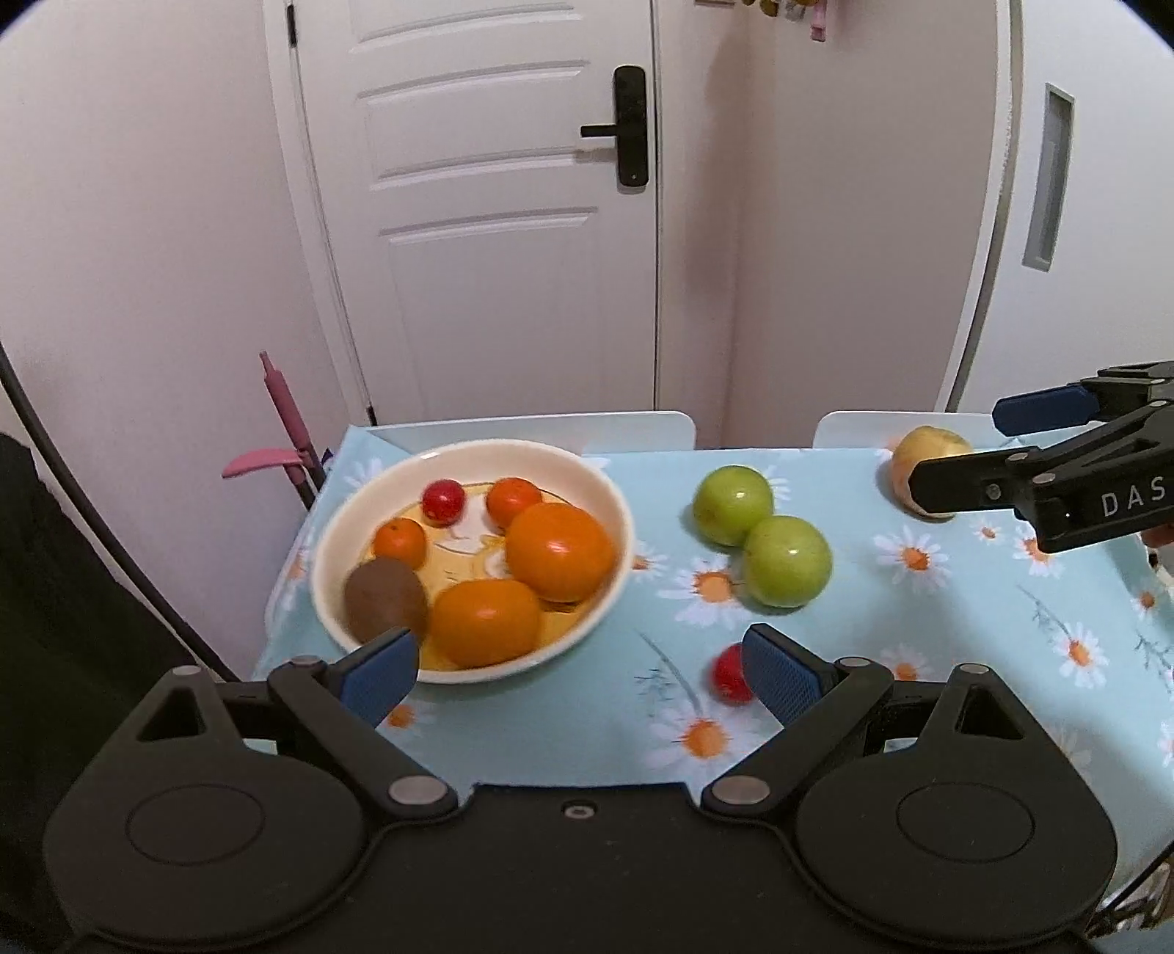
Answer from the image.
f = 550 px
**To push the larger orange fruit located at [483, 621] closer to the small red fruit located at [727, 677], which way in the camera image should the gripper shove it, left or right?
A. right
B. left**
A

**If you flipped this picture across its horizontal axis, on which side of the small red fruit located at [727, 677] would the larger orange fruit located at [483, 621] be: left or right?
A. left
B. right**
A

